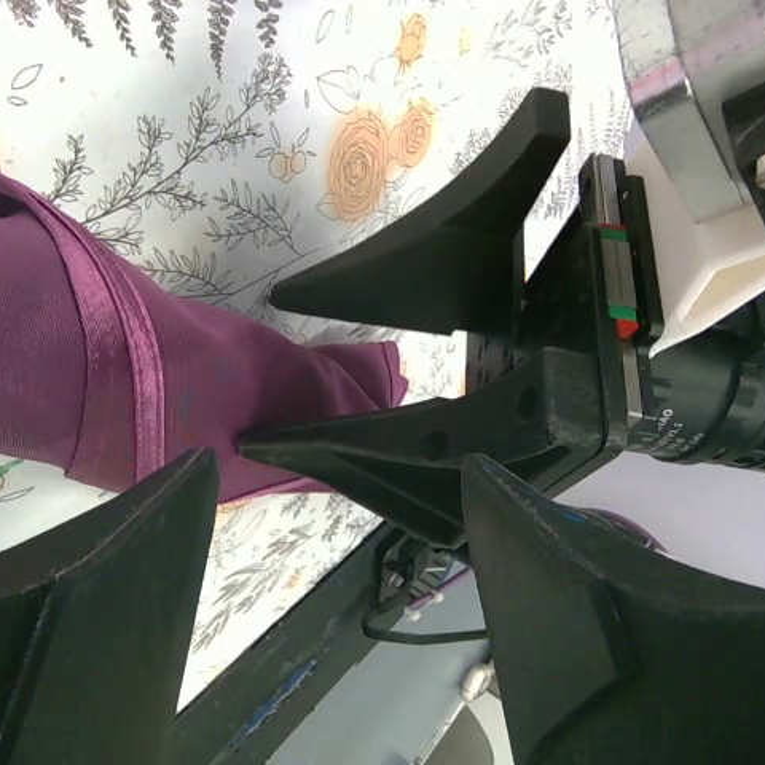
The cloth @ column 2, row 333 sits 3.1 inches from the gripper's fingertips.
